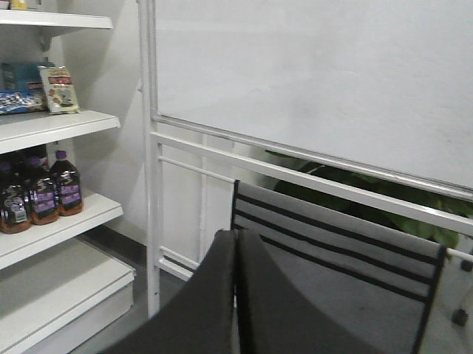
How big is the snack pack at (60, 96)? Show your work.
True size ≈ 15.0 cm
Edge pixels: (53, 67), (64, 112)
Size in pixels = √((64 - 53)² + (112 - 67)²) = 46 px
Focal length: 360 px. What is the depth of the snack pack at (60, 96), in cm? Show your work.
Distance = focal length · true size / size in pixels = 360 · 15.0 / 46 = 117.4 cm
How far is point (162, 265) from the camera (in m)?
1.01
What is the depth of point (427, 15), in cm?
55.1
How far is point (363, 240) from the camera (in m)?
0.68
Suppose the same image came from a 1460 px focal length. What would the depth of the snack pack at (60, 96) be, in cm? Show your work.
Distance = focal length · true size / size in pixels = 1460 · 15.0 / 46 = 476.1 cm
